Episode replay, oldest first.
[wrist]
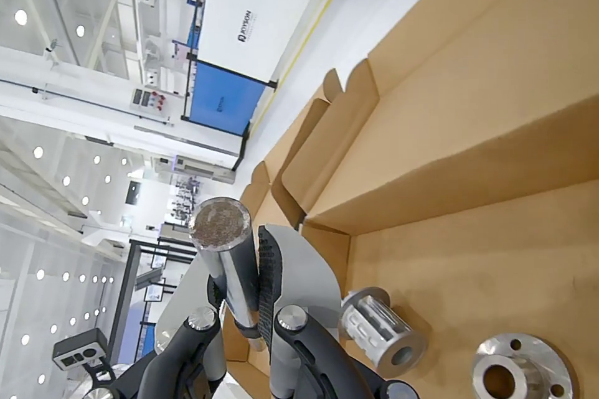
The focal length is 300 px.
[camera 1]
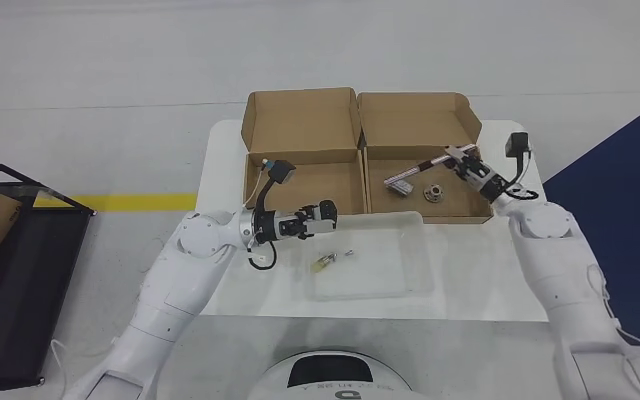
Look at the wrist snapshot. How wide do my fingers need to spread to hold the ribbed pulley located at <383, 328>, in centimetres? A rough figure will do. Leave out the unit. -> 4
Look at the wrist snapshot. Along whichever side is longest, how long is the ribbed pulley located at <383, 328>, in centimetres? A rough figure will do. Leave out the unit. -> 8
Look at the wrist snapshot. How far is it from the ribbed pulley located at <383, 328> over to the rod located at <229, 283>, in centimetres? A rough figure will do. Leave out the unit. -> 17
